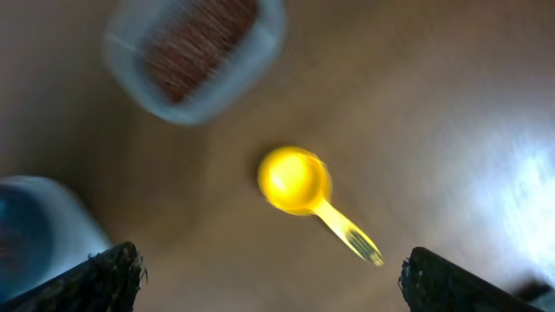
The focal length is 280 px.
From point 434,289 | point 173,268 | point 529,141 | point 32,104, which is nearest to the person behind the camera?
point 434,289

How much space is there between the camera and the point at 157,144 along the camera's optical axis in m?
0.349

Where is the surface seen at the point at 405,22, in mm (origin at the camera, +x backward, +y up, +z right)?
(-281, 134, 131)

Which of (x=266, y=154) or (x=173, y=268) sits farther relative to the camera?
(x=173, y=268)

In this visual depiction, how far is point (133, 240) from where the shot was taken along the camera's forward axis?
36.4 centimetres

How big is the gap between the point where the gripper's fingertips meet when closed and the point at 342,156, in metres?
0.222

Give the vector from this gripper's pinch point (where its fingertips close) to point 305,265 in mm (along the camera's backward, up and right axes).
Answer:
(-223, -90, 35)

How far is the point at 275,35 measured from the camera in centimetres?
30.9

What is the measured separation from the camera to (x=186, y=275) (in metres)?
0.351

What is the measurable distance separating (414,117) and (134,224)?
14.00 inches

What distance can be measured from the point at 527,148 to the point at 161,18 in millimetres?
382

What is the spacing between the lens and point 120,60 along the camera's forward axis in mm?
275

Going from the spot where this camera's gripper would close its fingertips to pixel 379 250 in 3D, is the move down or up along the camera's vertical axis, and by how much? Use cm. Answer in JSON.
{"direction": "down", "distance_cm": 6.7}

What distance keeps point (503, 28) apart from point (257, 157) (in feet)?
0.893

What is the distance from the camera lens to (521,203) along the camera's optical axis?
0.884ft

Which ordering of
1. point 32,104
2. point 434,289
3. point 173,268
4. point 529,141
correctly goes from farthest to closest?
point 32,104, point 173,268, point 529,141, point 434,289

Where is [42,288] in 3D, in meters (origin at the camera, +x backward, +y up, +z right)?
(-0.062, -0.030, -0.052)

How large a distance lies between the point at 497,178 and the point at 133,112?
1.350 ft

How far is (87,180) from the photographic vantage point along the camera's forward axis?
375mm

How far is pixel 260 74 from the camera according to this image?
0.316m

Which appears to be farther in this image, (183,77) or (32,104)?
(32,104)

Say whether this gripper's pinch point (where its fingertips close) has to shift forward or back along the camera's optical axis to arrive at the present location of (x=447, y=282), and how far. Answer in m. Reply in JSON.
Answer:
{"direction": "back", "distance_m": 0.022}

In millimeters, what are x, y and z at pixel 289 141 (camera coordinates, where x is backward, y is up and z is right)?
(-313, 15, 16)

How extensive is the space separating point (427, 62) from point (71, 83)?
433 millimetres

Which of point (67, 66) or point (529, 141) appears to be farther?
point (67, 66)

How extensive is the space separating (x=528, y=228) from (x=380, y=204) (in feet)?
0.453

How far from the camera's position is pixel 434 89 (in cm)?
27.9
